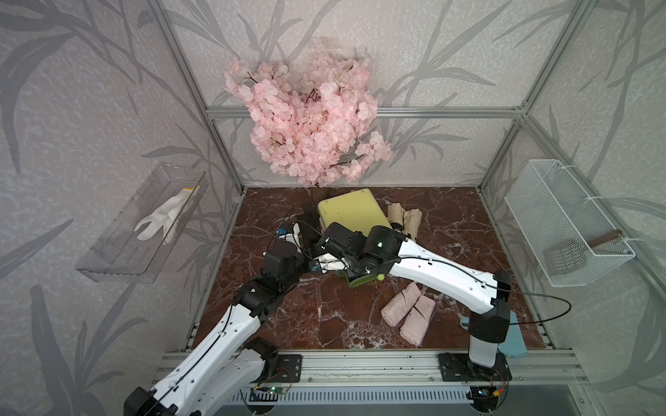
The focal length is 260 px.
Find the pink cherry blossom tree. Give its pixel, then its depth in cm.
(317, 121), 71.5 cm
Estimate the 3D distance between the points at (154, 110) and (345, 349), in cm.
91.4
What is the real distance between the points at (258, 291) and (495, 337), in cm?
47.1
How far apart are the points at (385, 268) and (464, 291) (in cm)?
13.9
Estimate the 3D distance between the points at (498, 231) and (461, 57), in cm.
71.3
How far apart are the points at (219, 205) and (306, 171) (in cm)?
53.0
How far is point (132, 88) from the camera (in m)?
0.667
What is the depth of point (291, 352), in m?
0.790
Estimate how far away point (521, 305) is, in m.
0.873
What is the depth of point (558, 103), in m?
0.833
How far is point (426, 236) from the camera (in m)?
1.058
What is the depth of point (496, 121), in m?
1.016
